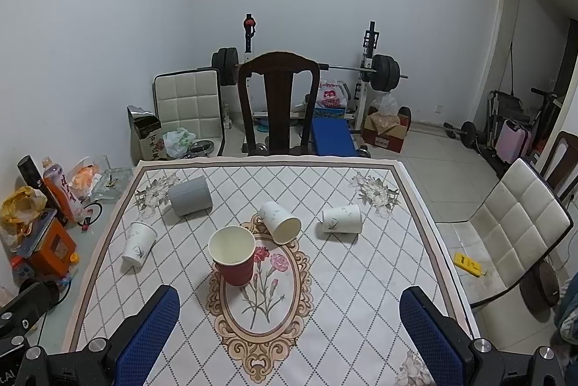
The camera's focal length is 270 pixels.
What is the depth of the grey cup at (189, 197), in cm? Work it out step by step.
Physical size ≈ 7.8 cm
Endpoints: (185, 181), (194, 212)
Size in the image = sqrt((194 - 185)^2 + (212 - 181)^2) = 32 px
Depth = focal length * physical size / size in the image = 270 * 7.8 / 32 = 65.8 cm
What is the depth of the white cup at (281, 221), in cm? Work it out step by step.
Physical size ≈ 10.0 cm
Endpoints: (270, 201), (292, 239)
Size in the image = sqrt((292 - 270)^2 + (239 - 201)^2) = 44 px
Depth = focal length * physical size / size in the image = 270 * 10.0 / 44 = 61.4 cm
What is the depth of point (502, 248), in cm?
84.8
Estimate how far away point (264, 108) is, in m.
2.440
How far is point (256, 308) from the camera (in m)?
0.492
